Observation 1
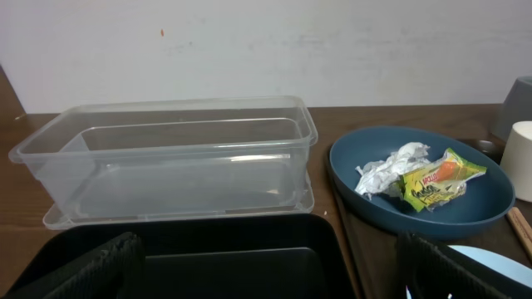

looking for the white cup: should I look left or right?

right

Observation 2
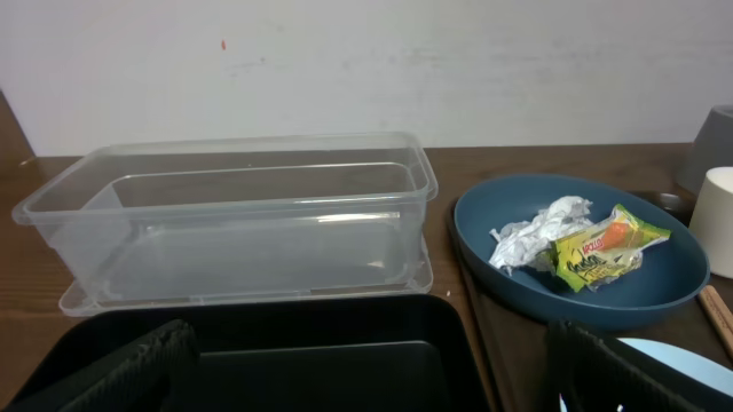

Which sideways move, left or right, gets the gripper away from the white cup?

left

